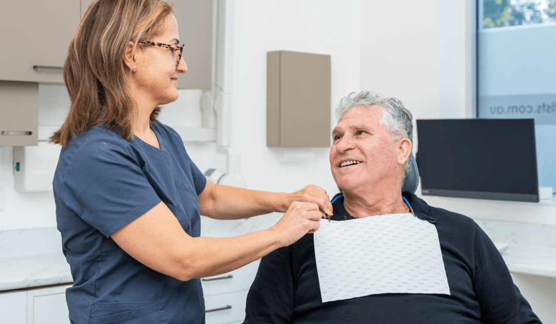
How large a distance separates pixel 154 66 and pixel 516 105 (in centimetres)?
256

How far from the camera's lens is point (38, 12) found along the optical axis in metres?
2.24

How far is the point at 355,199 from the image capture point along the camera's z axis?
168 cm

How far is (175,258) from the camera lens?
44.1 inches

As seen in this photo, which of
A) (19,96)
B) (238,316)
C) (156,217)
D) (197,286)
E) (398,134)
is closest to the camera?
(156,217)

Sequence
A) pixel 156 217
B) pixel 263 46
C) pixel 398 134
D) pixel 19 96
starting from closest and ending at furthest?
1. pixel 156 217
2. pixel 398 134
3. pixel 19 96
4. pixel 263 46

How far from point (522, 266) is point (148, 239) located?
1.90 metres

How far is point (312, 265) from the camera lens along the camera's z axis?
1.55 m

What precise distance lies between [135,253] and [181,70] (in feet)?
1.65

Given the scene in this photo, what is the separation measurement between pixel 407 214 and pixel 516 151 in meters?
1.39

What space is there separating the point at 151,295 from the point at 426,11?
279 cm

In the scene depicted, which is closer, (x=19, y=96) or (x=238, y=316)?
(x=19, y=96)

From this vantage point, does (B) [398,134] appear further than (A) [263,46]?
No

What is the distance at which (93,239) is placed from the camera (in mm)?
1170

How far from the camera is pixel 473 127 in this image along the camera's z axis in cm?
284

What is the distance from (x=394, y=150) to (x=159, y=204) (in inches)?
32.7

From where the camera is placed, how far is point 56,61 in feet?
7.55

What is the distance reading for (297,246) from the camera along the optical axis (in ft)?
5.22

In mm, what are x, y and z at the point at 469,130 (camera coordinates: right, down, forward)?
(1020, -169, 2855)

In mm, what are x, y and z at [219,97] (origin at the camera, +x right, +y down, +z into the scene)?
(-334, -370, 3024)

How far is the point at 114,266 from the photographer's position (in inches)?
46.2

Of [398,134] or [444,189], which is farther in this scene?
[444,189]

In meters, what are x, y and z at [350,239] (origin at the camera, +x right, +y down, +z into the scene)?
(0.21, 0.23, 1.54)
